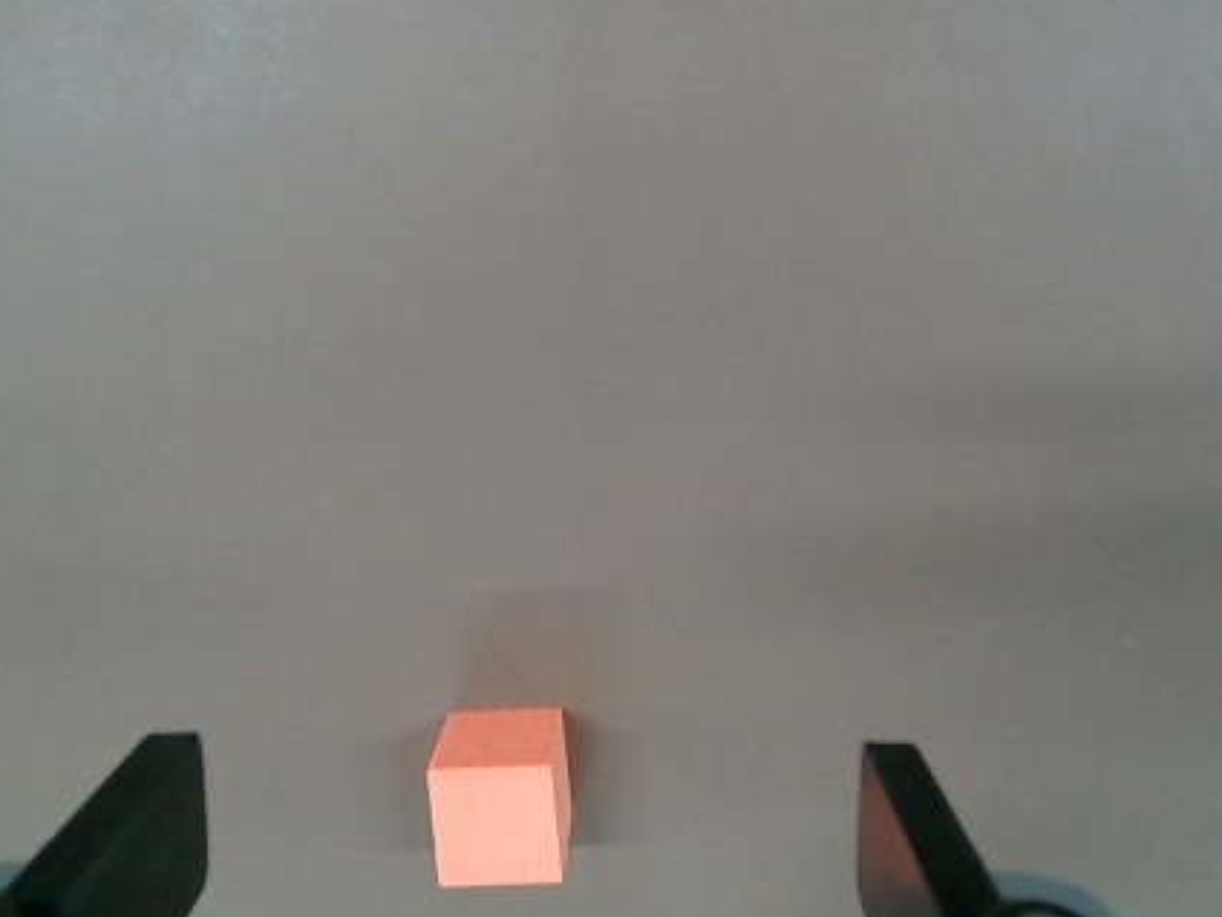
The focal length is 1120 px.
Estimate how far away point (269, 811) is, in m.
0.597
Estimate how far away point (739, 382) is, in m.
0.546
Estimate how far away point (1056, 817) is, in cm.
58.4
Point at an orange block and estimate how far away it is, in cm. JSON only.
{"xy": [500, 794], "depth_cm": 52.9}
